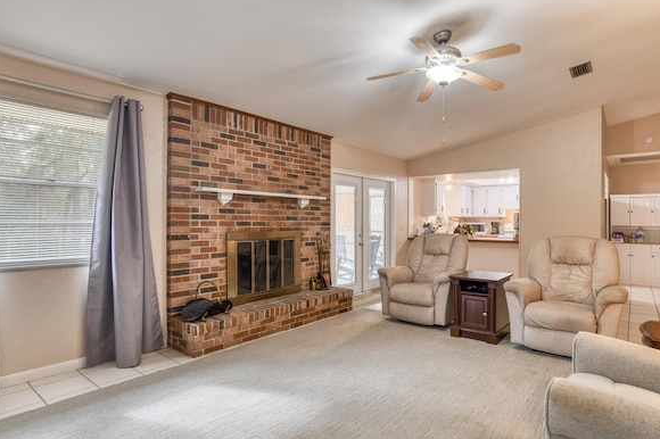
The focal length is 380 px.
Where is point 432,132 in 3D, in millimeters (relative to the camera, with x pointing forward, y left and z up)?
(5894, -1594, 1341)

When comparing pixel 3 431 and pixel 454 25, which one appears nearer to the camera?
pixel 3 431

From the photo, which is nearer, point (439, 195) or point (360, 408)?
point (360, 408)

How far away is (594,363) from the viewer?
6.18 ft

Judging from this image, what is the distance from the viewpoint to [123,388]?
2.93 meters

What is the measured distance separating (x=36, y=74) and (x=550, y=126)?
6.51 m

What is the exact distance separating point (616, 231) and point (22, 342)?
10.1 metres

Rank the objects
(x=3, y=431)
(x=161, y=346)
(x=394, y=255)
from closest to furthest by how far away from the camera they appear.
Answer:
1. (x=3, y=431)
2. (x=161, y=346)
3. (x=394, y=255)

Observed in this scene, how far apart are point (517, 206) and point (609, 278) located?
628 cm

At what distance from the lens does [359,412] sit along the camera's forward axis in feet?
8.23

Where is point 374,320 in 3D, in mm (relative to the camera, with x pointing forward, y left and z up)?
(4848, -577, -1287)

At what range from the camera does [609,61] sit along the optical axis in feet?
13.4

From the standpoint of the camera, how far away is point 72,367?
3.29m

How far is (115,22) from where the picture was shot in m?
2.64

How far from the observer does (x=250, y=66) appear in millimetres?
3424

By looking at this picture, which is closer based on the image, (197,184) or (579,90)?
(197,184)

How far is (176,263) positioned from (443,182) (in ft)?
19.2

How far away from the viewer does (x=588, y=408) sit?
1.43m

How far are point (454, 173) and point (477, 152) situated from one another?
54 centimetres

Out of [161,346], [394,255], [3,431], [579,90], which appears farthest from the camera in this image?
[394,255]

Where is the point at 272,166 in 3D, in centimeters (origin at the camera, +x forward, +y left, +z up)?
(486, 72, 66)

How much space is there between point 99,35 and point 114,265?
1782 mm

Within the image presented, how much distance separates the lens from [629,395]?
1.52 metres
